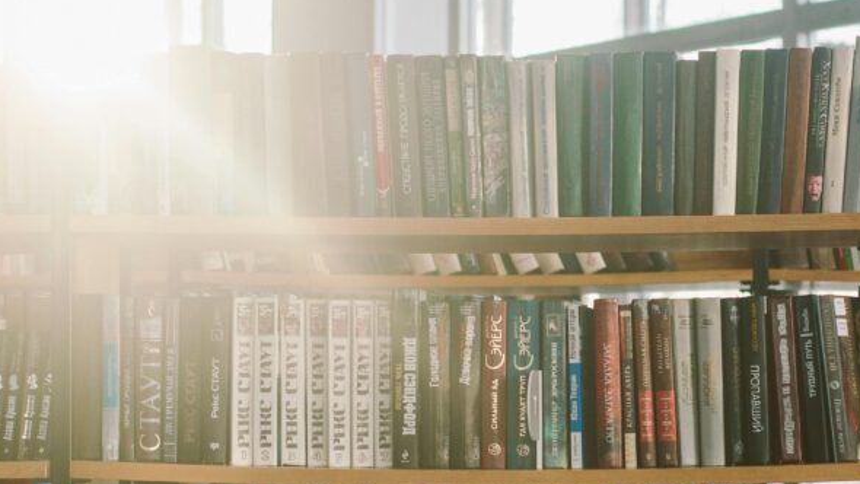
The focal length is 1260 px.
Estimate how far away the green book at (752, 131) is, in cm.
202.1
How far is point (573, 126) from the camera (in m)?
2.021
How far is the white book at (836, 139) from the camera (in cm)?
202.7
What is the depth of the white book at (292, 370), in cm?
203.1
